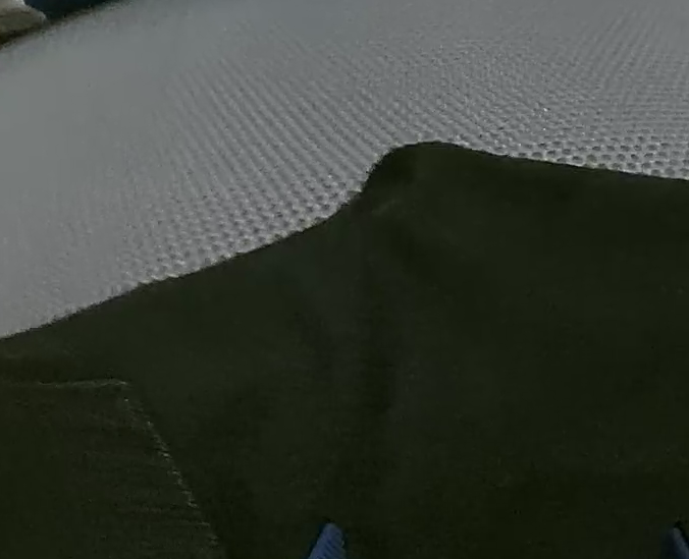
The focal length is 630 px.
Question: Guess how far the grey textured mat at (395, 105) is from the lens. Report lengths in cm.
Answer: Its depth is about 26.5 centimeters.

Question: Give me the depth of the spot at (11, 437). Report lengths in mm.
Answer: Approximately 171 millimeters.

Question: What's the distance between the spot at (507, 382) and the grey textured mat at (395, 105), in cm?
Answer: That's roughly 15.3 centimeters.

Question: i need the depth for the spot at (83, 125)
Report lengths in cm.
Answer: It's about 32.1 centimeters away.

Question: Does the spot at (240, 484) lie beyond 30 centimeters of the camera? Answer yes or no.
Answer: No

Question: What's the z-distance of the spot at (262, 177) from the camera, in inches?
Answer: Roughly 9.6 inches.

